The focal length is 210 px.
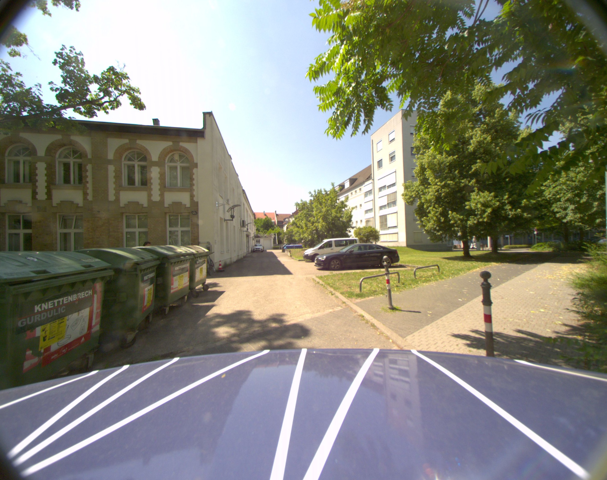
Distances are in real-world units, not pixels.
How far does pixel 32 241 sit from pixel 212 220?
8.36 m

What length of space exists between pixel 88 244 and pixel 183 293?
993 centimetres

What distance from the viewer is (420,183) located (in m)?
17.0

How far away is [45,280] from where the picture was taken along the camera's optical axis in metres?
2.15

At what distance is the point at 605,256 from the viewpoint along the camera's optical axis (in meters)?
3.18

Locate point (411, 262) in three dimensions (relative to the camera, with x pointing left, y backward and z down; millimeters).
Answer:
(-7319, -14584, 1351)

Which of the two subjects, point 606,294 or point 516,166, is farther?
point 606,294

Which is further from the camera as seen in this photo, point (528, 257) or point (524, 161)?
point (528, 257)

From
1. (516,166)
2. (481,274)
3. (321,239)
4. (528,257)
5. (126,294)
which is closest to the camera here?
(516,166)

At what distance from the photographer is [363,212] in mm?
40507

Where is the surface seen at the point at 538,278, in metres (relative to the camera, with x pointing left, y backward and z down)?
(-8.81, -8.03, 1.34)

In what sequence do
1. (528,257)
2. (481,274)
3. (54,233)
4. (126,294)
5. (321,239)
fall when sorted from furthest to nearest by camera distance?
(321,239) > (528,257) > (54,233) > (481,274) > (126,294)

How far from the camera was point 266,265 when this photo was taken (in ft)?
53.6

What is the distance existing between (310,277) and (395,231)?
26581 mm

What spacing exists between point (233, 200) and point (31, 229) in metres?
12.2

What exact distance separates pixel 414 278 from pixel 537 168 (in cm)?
617

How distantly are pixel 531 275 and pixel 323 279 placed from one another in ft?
27.3

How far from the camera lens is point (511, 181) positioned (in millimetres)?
2406

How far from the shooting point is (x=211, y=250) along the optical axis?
38.1ft

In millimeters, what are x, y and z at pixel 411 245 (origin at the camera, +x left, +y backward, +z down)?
(-15052, -30165, 377)

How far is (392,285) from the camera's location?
6.88 m

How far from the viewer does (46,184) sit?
1043 cm

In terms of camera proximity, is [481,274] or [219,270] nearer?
[481,274]
